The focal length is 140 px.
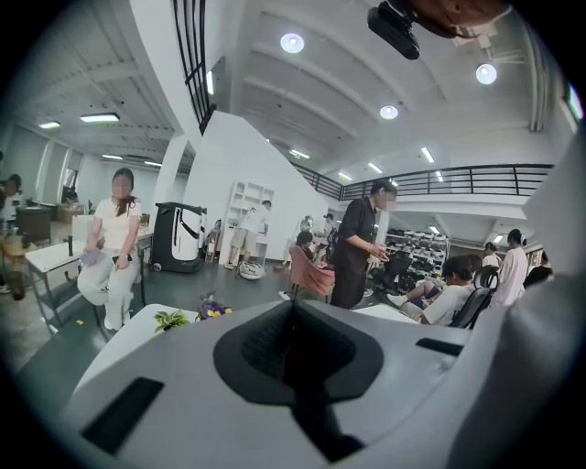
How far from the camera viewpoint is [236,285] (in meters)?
2.063

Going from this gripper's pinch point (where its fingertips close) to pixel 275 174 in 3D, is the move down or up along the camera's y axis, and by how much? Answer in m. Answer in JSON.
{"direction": "up", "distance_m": 1.526}

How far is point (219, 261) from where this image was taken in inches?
106.11

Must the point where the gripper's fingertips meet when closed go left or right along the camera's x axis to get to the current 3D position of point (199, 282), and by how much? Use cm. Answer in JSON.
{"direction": "left", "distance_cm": 138.4}

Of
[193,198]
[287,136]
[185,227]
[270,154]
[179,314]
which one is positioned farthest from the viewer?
[287,136]

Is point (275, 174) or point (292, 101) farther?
point (292, 101)

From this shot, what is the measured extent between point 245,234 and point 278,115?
5675 millimetres

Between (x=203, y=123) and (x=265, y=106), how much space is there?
10.895ft

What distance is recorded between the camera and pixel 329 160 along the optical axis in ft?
24.084

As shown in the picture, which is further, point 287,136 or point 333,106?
point 287,136

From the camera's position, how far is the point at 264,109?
4804 millimetres

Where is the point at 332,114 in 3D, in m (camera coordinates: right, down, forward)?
(1.739, -4.786, 4.637)

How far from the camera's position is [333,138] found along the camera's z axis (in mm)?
5844

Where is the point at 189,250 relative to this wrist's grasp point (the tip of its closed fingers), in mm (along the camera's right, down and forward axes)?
(-1582, 262, 1743)

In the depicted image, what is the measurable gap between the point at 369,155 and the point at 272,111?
5.042 meters

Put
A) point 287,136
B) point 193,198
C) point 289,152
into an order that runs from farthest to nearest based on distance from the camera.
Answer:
point 289,152 → point 287,136 → point 193,198

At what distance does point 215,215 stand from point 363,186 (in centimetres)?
555.4

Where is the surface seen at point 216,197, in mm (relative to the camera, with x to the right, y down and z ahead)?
(-1764, -780, 3018)

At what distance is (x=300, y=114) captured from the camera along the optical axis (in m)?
4.863

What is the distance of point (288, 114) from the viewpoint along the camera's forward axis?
16.419 ft

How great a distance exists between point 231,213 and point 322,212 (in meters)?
2.647

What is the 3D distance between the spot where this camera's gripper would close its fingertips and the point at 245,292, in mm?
2144

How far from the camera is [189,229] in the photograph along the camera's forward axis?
1828 millimetres

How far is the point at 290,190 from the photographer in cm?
370.4

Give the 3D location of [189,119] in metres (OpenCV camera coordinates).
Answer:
(-1.891, -2.061, 1.804)

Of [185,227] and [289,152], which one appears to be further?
[289,152]

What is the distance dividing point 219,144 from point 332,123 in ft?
15.841
